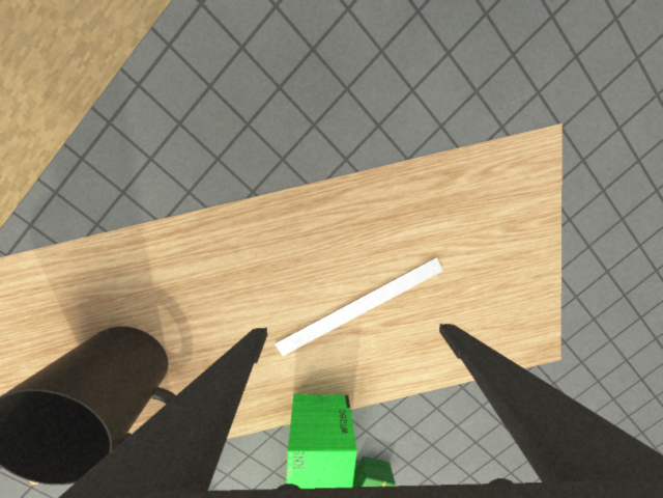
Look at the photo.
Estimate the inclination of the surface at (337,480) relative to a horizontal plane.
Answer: roughly 0°
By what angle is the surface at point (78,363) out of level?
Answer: roughly 87°
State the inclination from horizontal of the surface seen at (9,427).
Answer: roughly 88°
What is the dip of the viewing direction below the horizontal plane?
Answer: roughly 75°
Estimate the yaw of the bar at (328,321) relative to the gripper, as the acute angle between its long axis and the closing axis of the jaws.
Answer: roughly 28°
